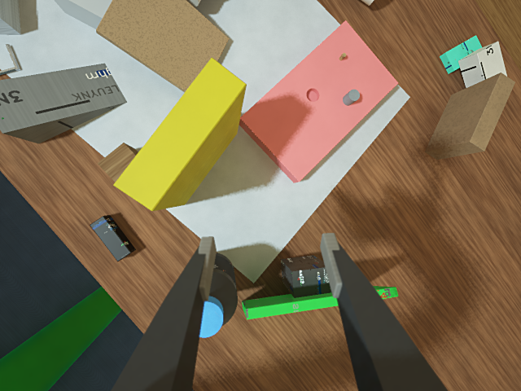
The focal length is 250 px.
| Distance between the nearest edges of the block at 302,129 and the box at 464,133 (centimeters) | 9.8cm |
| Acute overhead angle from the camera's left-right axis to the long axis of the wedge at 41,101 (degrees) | 29° |
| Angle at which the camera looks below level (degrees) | 82° |
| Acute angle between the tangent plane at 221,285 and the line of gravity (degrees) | 33° |
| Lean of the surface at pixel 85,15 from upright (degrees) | 0° |
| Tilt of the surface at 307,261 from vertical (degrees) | 0° |
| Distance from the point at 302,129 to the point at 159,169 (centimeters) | 20.5cm |
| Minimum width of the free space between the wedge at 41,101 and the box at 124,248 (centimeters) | 11.7cm |
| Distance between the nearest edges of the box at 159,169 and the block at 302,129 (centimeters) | 1.1cm |
